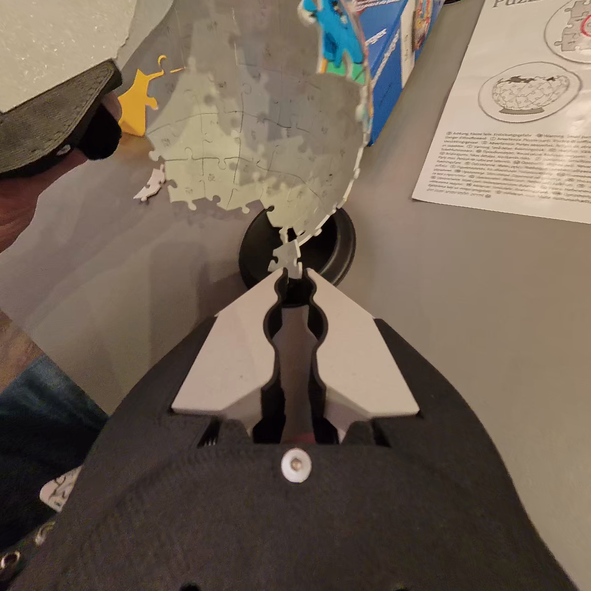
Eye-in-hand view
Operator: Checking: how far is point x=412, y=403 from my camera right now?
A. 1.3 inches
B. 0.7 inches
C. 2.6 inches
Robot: C
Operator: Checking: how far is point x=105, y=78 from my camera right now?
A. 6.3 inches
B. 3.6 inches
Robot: B
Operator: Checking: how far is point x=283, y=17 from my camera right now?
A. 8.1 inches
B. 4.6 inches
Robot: B
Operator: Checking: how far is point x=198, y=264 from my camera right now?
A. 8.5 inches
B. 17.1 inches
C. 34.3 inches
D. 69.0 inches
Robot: A
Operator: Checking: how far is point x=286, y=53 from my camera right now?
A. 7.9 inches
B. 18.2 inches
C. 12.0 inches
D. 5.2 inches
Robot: D
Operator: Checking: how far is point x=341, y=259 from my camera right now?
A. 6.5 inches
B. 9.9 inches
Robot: A
